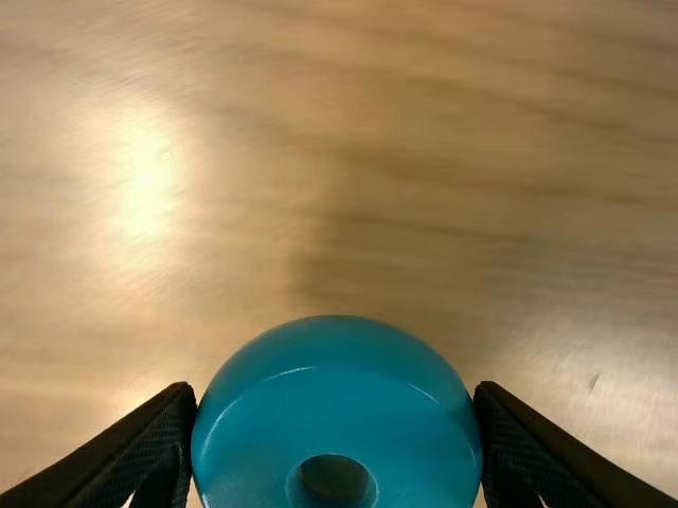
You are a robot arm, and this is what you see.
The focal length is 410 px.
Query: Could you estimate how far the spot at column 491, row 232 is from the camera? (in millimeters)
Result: Depth: 115 mm.
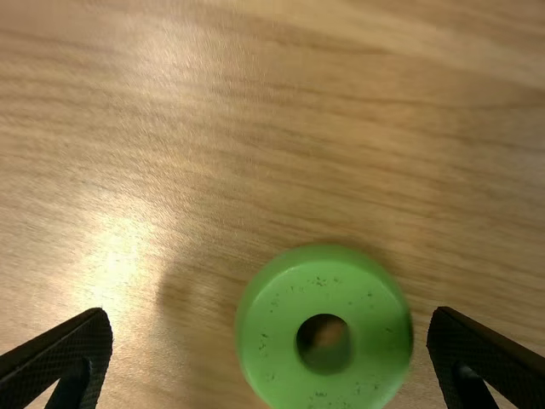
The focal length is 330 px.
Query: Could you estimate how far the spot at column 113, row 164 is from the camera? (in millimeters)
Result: Depth: 113 mm.
